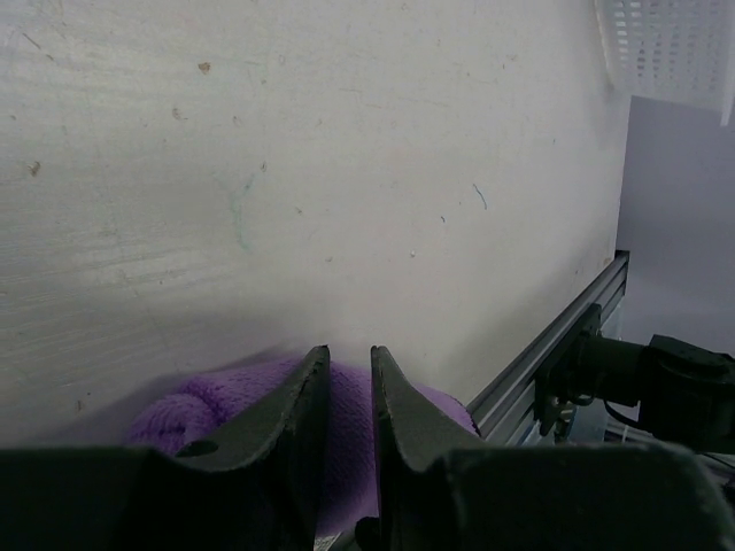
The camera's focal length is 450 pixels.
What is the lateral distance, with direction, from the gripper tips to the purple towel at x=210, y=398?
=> Left 3.6 cm
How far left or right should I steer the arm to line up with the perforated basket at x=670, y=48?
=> Right 26.4 cm
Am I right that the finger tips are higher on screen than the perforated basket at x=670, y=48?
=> No
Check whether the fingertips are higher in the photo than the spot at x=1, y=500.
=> Yes
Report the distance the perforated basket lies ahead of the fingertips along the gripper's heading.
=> 31.8 cm
